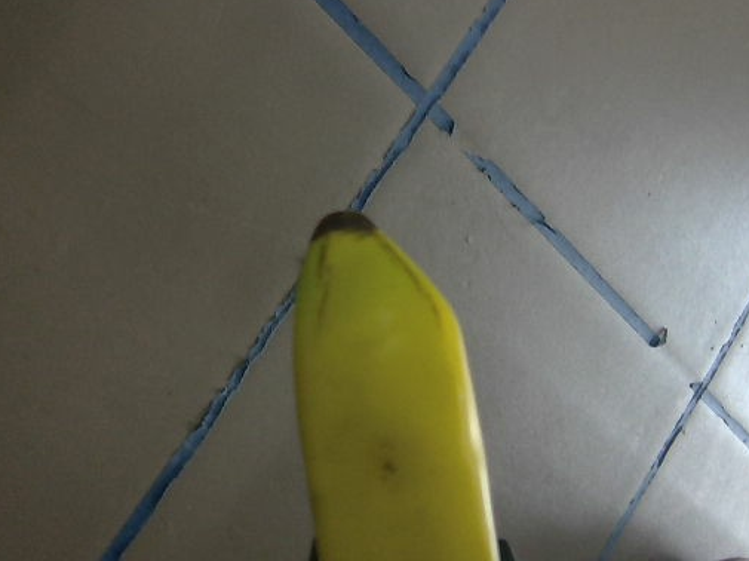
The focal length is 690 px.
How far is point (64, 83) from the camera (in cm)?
29.2
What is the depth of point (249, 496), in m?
0.38
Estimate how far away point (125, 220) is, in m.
0.32
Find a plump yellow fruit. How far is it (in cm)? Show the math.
Location: (390, 438)
Opposite edges: (299, 404), (470, 378)
Span in the image = √((470 − 299)² + (404 − 378)²) = 173 px
Physical span ≈ 3.2 cm
Depth = focal length × physical span / span in the image = 690 × 3.2 / 173 = 12.8 cm
